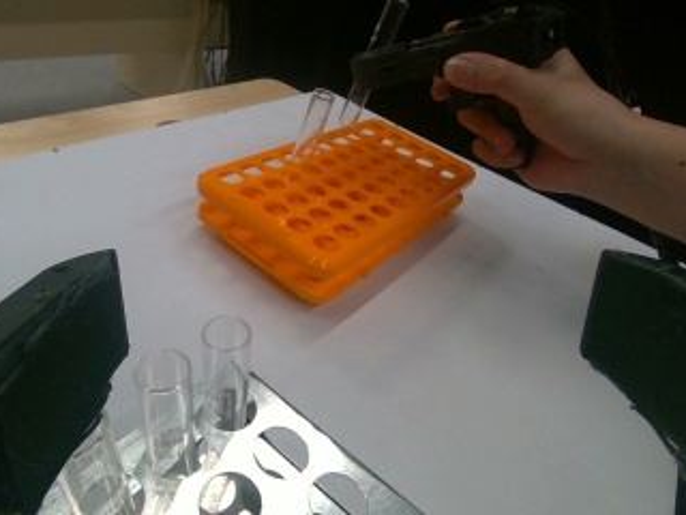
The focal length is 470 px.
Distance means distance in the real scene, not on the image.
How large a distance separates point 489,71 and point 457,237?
0.169 metres

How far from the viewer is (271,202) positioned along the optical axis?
317 millimetres

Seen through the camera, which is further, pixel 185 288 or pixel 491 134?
pixel 491 134

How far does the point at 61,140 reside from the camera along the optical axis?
434 millimetres

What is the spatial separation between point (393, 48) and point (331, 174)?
10.1 cm

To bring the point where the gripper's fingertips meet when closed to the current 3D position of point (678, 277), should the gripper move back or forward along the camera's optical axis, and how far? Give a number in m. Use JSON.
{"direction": "back", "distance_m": 0.033}

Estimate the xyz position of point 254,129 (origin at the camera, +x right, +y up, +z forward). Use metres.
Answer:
(-0.100, 0.142, 0.512)

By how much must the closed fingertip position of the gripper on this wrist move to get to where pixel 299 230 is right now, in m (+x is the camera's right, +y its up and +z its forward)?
(-0.030, 0.020, 0.198)

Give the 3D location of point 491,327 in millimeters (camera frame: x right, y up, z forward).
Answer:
(109, -51, 352)

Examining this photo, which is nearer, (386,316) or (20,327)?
(20,327)

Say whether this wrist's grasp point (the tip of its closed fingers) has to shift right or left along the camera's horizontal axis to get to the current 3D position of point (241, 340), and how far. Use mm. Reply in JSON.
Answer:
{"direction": "left", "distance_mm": 32}

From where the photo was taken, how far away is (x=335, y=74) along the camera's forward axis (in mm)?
1387

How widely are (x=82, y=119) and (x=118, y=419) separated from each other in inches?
15.09

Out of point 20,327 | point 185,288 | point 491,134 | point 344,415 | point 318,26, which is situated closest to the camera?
point 20,327

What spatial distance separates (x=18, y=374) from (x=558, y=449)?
29.6 centimetres

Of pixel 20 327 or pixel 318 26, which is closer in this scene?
pixel 20 327

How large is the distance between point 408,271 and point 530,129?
13.4 centimetres

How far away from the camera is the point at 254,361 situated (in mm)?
270

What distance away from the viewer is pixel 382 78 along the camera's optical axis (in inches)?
13.48

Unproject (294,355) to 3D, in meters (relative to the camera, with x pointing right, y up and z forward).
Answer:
(-0.030, -0.059, 0.282)

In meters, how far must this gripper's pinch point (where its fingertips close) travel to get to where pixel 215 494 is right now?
0.083

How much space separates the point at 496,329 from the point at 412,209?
0.108 metres

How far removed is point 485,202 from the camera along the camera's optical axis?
51.0 centimetres

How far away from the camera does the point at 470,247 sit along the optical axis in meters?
0.432

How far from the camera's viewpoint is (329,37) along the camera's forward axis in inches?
53.54

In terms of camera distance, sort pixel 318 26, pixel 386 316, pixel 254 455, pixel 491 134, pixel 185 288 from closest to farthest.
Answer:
pixel 254 455
pixel 185 288
pixel 386 316
pixel 491 134
pixel 318 26

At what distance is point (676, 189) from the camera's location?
0.318 m
